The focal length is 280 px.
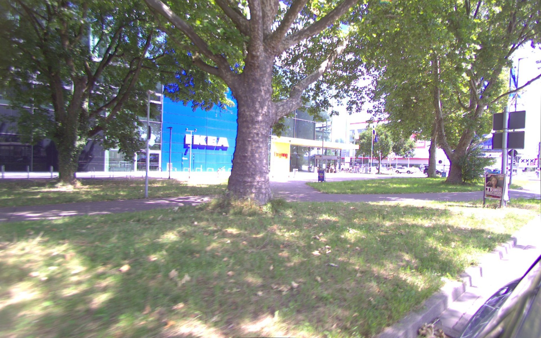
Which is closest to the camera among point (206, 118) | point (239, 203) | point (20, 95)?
point (239, 203)

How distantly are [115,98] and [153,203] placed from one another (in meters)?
11.8

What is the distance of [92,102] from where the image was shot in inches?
767

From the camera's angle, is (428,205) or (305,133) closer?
(428,205)

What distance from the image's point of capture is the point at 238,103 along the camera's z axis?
7634 mm

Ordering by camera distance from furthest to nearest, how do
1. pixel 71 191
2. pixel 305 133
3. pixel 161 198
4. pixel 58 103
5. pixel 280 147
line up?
1. pixel 305 133
2. pixel 280 147
3. pixel 58 103
4. pixel 71 191
5. pixel 161 198

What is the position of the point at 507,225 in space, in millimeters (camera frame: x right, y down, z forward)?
(5621, 1340, 6529)

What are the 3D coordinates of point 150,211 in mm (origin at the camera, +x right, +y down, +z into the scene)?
(-3097, 1174, 7476)

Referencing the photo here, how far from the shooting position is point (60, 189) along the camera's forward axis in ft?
47.2

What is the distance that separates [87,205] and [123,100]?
1419cm

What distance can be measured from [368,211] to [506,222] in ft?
10.4

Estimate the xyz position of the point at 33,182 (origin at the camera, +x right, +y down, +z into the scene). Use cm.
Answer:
(-1394, 95, 1667)

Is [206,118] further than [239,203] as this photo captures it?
Yes

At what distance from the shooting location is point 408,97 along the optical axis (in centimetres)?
2044

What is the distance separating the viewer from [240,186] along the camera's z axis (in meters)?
7.40

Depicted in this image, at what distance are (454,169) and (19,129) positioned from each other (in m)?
27.1

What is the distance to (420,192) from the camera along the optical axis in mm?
15056

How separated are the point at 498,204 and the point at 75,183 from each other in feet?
66.9

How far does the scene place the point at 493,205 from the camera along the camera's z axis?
9784mm

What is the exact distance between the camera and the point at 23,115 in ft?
49.6

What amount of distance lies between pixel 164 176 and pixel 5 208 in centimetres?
1625

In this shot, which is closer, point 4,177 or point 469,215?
point 469,215

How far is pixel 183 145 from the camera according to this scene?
3171 centimetres
